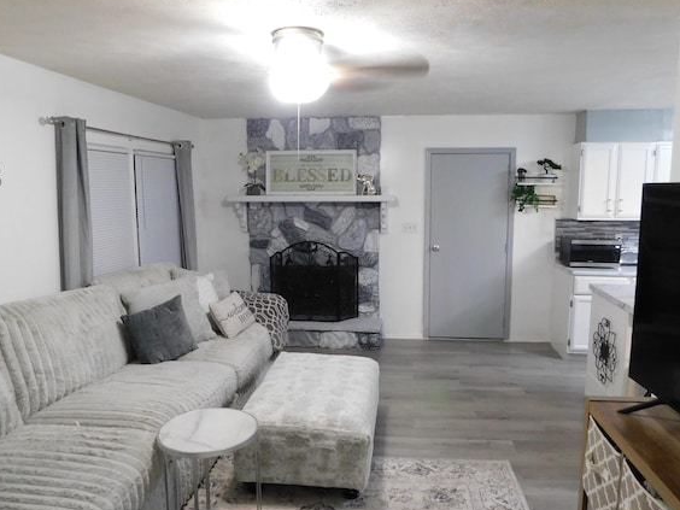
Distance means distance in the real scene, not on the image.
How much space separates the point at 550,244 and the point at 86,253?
13.6 ft

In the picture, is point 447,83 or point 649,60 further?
point 447,83

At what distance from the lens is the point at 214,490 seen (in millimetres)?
2653

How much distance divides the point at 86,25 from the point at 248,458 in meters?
2.16

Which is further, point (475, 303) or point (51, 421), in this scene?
point (475, 303)

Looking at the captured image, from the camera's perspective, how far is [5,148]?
285 cm

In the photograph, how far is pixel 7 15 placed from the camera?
7.07ft

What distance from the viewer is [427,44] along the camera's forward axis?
2524 millimetres

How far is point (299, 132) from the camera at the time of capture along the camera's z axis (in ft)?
17.2

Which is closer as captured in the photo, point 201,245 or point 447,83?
point 447,83

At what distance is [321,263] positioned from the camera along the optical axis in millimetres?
5323

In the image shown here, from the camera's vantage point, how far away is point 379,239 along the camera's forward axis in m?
5.24

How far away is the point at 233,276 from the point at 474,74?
134 inches

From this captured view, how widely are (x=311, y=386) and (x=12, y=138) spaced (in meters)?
2.19

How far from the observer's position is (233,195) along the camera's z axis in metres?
5.23

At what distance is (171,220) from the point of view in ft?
15.2

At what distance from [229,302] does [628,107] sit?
12.5 ft

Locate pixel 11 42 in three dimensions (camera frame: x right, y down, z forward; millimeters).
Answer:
(-1640, -1060, 2570)

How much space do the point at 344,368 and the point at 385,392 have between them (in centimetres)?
85

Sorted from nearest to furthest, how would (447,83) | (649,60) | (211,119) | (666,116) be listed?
(649,60)
(447,83)
(666,116)
(211,119)

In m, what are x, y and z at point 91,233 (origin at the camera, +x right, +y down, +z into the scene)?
(-1.63, -0.14, 3.36)

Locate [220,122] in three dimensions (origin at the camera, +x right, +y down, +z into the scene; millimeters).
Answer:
(-1267, -1404, 5380)

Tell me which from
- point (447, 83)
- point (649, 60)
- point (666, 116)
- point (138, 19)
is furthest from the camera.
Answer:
point (666, 116)
